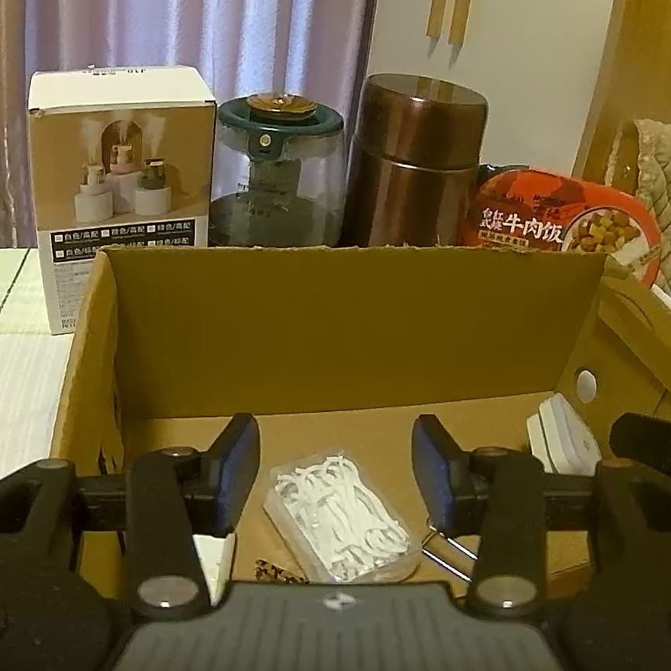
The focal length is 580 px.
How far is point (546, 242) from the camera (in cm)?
52.7
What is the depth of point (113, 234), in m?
0.394
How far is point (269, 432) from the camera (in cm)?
36.7
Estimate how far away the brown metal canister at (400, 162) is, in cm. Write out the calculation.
Actual size ≈ 10.8 cm
Opposite edges: (350, 154), (476, 176)
Size in the image = √((476 − 350)² + (176 − 154)²) = 128 px
Distance = focal length × actual size ÷ size in the image = 580 × 10.8 ÷ 128 = 48.9 cm
